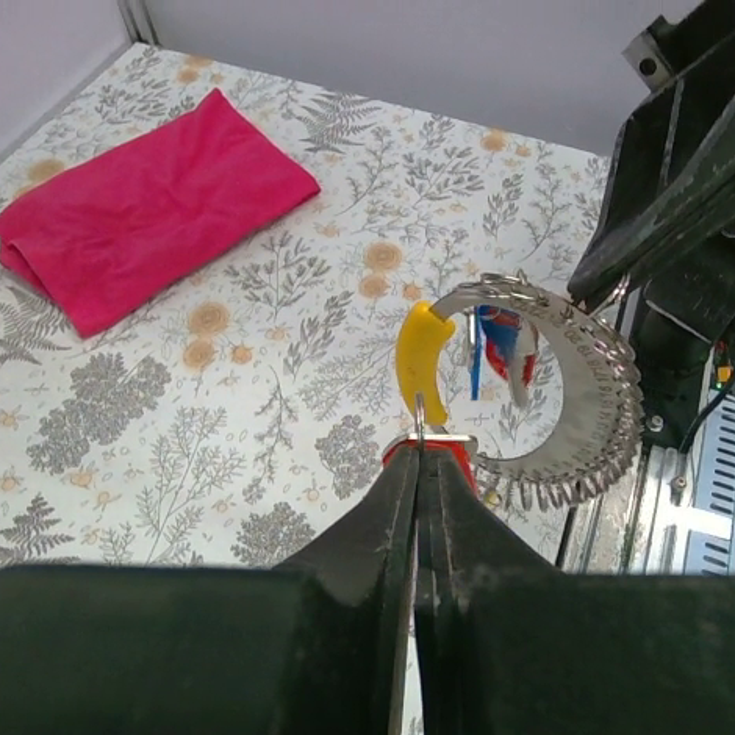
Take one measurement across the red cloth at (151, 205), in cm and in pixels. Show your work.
True size: about 29.4 cm
Endpoints: (31, 283), (262, 135)
Size in the image = sqrt((262 - 31)^2 + (283 - 135)^2) = 274 px
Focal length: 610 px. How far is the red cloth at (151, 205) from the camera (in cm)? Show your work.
Depth = focal length * true size / size in the image = 610 * 29.4 / 274 = 65.5 cm
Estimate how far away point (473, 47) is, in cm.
72.0
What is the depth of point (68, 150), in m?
0.699
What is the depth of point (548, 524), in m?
0.483
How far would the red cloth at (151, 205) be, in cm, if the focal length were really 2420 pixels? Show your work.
Depth = focal length * true size / size in the image = 2420 * 29.4 / 274 = 259.7 cm
